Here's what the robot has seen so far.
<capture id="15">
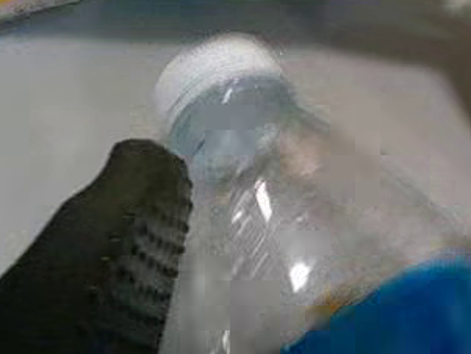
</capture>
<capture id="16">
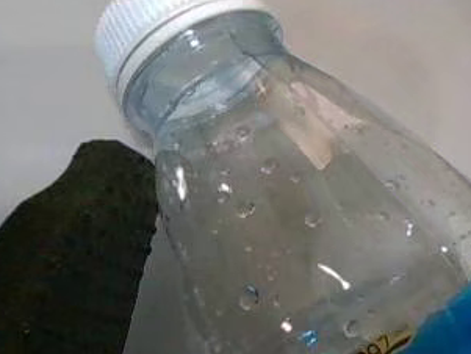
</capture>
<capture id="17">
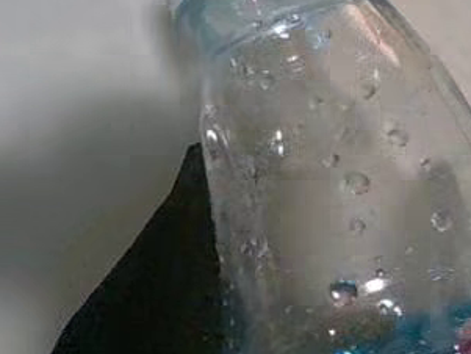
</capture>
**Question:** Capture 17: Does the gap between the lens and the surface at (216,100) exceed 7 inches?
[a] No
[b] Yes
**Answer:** a

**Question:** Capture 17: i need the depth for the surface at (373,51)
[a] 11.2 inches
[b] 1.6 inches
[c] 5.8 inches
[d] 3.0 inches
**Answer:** d

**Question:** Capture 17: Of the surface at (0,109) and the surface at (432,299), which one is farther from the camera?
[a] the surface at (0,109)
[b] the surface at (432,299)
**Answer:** a

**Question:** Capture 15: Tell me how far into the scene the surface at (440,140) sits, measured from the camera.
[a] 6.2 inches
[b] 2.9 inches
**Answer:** a

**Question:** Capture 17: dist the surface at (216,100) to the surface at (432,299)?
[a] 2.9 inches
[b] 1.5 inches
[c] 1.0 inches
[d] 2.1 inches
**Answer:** b

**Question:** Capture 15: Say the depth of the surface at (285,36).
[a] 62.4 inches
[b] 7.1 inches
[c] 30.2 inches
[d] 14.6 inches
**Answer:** b

